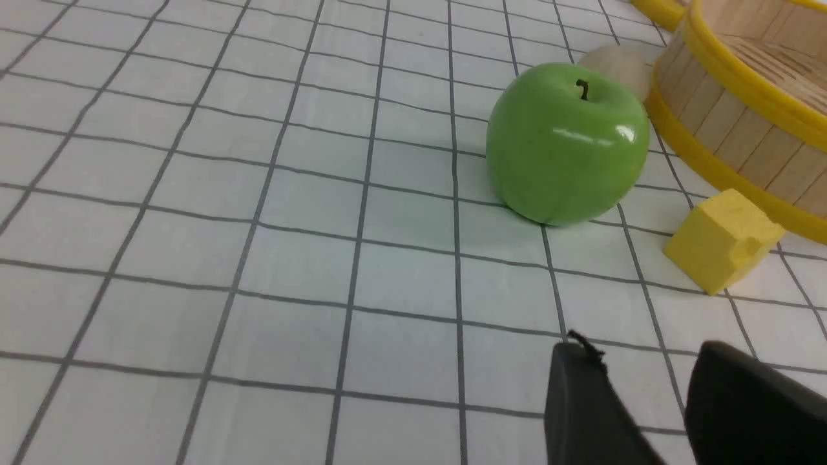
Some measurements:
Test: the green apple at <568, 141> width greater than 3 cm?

yes

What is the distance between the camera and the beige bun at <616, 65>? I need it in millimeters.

420 mm

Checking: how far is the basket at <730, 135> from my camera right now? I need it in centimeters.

34.8 cm

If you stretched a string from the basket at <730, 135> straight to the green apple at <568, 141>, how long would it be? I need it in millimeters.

147 mm

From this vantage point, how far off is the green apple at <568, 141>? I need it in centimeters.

26.2 cm

